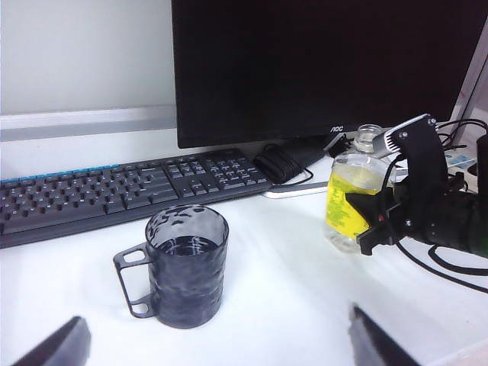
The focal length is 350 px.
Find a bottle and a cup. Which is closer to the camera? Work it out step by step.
Bottle: at (358, 171), depth ≈ 41.0 cm
Cup: at (180, 290), depth ≈ 31.0 cm
Comparison: 31.0 < 41.0
Answer: cup
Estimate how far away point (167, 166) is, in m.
0.558
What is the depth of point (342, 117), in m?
0.584
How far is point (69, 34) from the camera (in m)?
0.463
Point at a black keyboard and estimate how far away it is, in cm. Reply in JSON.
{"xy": [55, 205], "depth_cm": 44.9}
